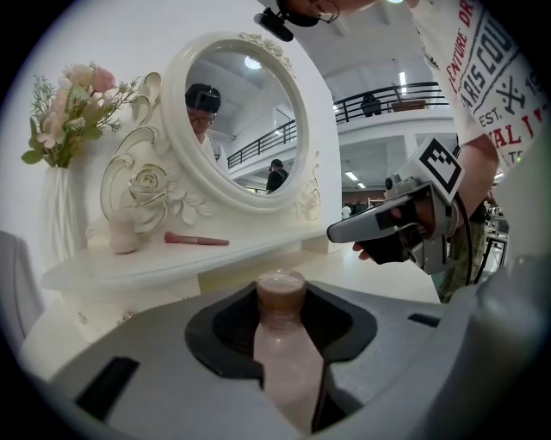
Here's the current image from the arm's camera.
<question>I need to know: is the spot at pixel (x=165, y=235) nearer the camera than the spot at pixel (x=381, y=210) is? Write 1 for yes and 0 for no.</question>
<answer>0</answer>
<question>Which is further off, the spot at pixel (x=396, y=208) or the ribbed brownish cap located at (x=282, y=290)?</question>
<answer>spot at pixel (x=396, y=208)</answer>
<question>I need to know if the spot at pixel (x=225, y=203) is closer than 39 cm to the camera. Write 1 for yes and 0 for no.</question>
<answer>1</answer>
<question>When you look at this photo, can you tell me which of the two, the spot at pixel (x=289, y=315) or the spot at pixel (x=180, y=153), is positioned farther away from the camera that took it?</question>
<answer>spot at pixel (x=180, y=153)</answer>
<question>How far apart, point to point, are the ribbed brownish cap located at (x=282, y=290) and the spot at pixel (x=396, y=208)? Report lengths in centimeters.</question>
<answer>14.0</answer>
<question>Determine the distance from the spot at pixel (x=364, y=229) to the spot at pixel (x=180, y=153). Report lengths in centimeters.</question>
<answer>30.8</answer>
